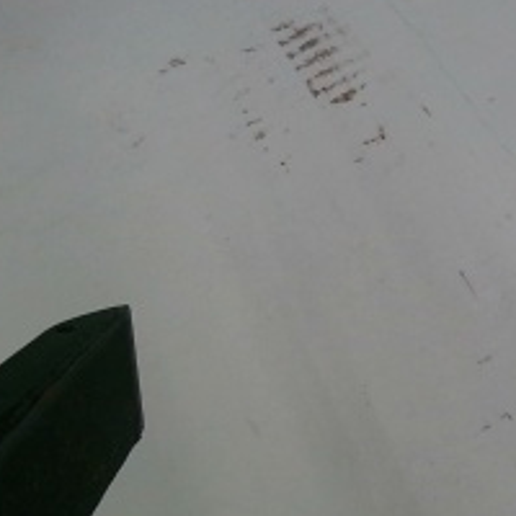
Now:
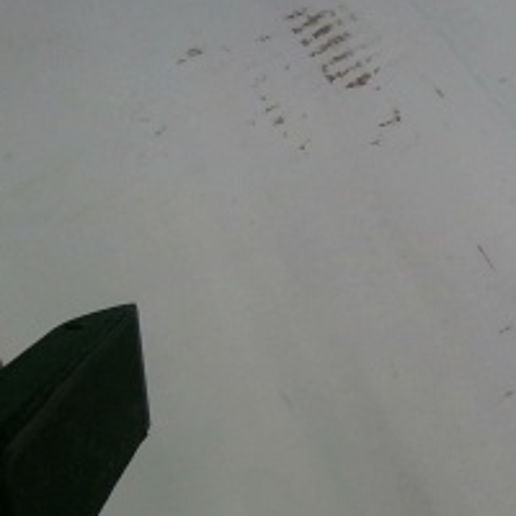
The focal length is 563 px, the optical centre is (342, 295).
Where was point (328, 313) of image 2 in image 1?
[302, 337]
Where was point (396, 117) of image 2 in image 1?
[380, 135]
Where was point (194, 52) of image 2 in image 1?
[176, 63]
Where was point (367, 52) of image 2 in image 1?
[354, 67]
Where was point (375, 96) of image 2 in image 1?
[360, 113]
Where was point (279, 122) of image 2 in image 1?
[261, 137]
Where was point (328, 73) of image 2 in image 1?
[313, 88]
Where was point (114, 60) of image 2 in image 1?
[95, 68]
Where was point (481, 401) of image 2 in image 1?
[456, 434]
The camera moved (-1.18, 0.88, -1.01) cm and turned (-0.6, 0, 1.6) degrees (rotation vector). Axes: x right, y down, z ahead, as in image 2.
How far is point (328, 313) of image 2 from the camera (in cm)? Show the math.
Same point in image 1: (302, 337)
Lens distortion: small
Without the rotation = (302, 337) rotated by (0.6, 0, -1.6) degrees = (303, 332)
Disparity in x = 303 - 328 = -25 px
Pixels from centre = 303 - 342 = -39 px
Depth = (focal length * move right - pixels from centre * move ahead) / disparity = (563 * (-1.18) - (-39) * (-1.01)) / (-25) = (-664.34 - 39.39) / (-25) = -703.73 / (-25) = 28.1 cm
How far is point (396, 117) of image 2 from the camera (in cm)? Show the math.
Same point in image 1: (380, 135)
Lens distortion: small
Without the rotation = (380, 135) rotated by (0.6, 0, -1.6) degrees = (376, 128)
Disparity in x = 376 - 396 = -20 px
Pixels from centre = 376 - 342 = 34 px
Depth = (focal length * move right - pixels from centre * move ahead) / disparity = (563 * (-1.18) - 34 * (-1.01)) / (-20) = (-664.34 - (-34.34)) / (-20) = -630 / (-20) = 31.5 cm
